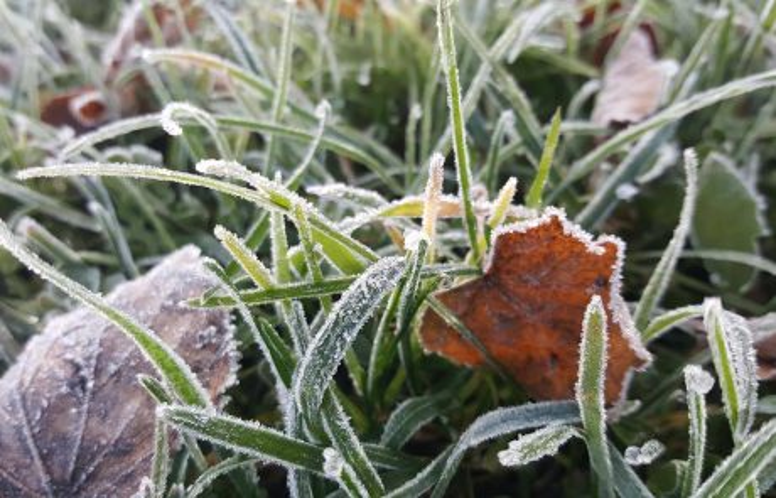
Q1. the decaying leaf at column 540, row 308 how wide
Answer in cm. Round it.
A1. 4 cm

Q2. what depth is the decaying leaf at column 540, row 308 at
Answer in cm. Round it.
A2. 31 cm

